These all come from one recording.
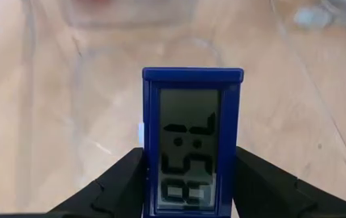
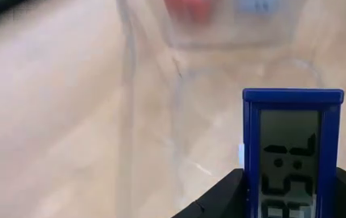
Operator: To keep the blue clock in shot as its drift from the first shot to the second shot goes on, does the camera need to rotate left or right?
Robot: right
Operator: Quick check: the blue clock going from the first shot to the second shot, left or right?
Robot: right
